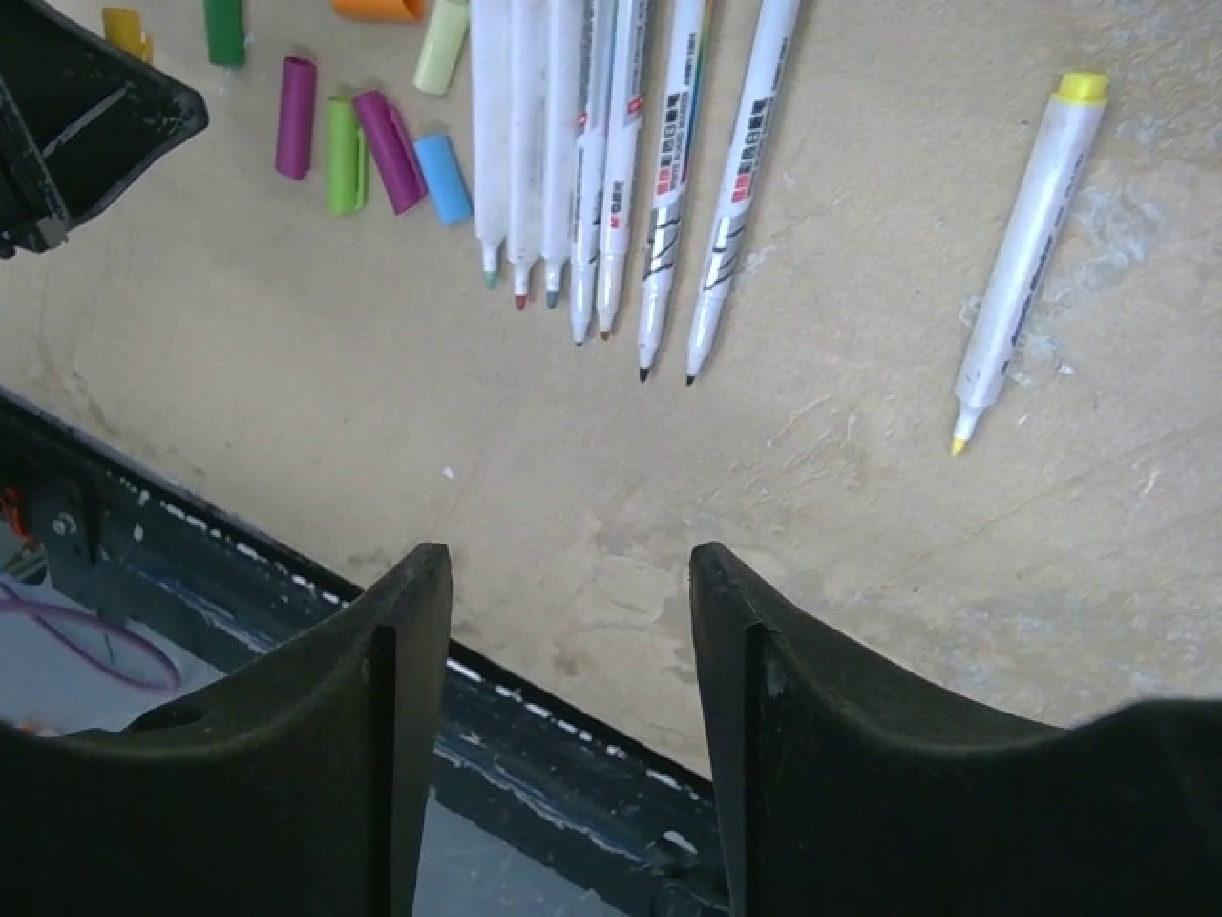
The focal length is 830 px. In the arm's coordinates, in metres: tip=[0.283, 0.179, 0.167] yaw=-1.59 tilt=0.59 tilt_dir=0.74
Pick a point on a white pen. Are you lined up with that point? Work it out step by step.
White pen: at (762, 75)
Spot straight below the gripper: (767, 323)
Gap right in the image ~ -0.005 m
Gap up in the image ~ 0.076 m
Image right, in the arm's axes = (cos(yaw), sin(yaw)) = (cos(-1.59), sin(-1.59)) = (-0.019, -1.000)
Image up, in the arm's axes = (-sin(yaw), cos(yaw)) = (1.000, -0.019)
Move = gap right * image right + gap up * image up = -0.005 * (-0.019, -1.000) + 0.076 * (1.000, -0.019) = (0.076, 0.004) m
Goal = tip + move = (0.283, 0.179) + (0.076, 0.004) = (0.359, 0.183) m
Distance to move = sqrt(0.076**2 + 0.004**2) = 0.076 m
Lined up (within 0.02 m)? 0.076 >= 0.02, so no
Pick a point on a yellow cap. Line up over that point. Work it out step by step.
Yellow cap: at (1083, 86)
Spot straight below the gripper: (767, 323)
Gap right in the image ~ 0.076 m
Gap up in the image ~ 0.074 m
Image right, in the arm's axes = (cos(yaw), sin(yaw)) = (cos(-1.59), sin(-1.59)) = (-0.019, -1.000)
Image up, in the arm's axes = (-sin(yaw), cos(yaw)) = (1.000, -0.019)
Move = gap right * image right + gap up * image up = 0.076 * (-0.019, -1.000) + 0.074 * (1.000, -0.019) = (0.073, -0.077) m
Goal = tip + move = (0.283, 0.179) + (0.073, -0.077) = (0.356, 0.102) m
Distance to move = sqrt(0.073**2 + (-0.077)**2) = 0.106 m
Lined up before moving (within 0.02 m)? 0.106 >= 0.02, so no
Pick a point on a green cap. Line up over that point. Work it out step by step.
Green cap: at (346, 142)
Spot straight below the gripper: (767, 323)
Gap right in the image ~ -0.156 m
Gap up in the image ~ 0.052 m
Image right, in the arm's axes = (cos(yaw), sin(yaw)) = (cos(-1.59), sin(-1.59)) = (-0.019, -1.000)
Image up, in the arm's axes = (-sin(yaw), cos(yaw)) = (1.000, -0.019)
Move = gap right * image right + gap up * image up = -0.156 * (-0.019, -1.000) + 0.052 * (1.000, -0.019) = (0.055, 0.155) m
Goal = tip + move = (0.283, 0.179) + (0.055, 0.155) = (0.338, 0.334) m
Distance to move = sqrt(0.055**2 + 0.155**2) = 0.164 m
Lined up before moving (within 0.02 m)? 0.164 >= 0.02, so no
